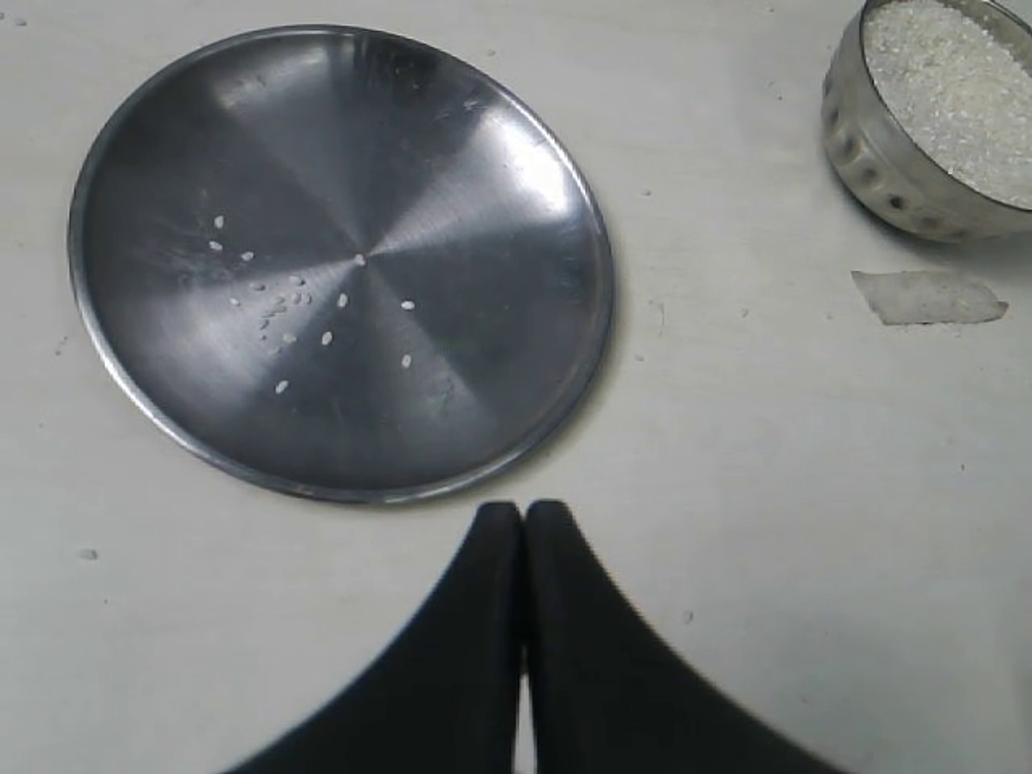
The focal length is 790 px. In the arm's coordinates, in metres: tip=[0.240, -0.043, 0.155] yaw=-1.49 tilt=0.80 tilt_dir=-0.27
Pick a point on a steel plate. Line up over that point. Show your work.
Steel plate: pixel (342, 258)
Where the gripper would land: (356, 623)
Gap right in the picture ≈ -0.015 m
Gap up in the picture ≈ 0.133 m
Picture right, in the arm's axes = (cos(yaw), sin(yaw)) = (cos(-1.49), sin(-1.49)) = (0.081, -0.997)
Picture up, in the arm's axes = (-sin(yaw), cos(yaw)) = (0.997, 0.081)
Move = gap right * picture right + gap up * picture up = -0.015 * (0.081, -0.997) + 0.133 * (0.997, 0.081) = (0.131, 0.026) m
New position = tip + move = (0.240, -0.043) + (0.131, 0.026) = (0.371, -0.017) m
Length of the move = sqrt(0.131^2 + 0.026^2) = 0.134 m
Already lined up (within 0.02 m)? 0.134 >= 0.02, so no
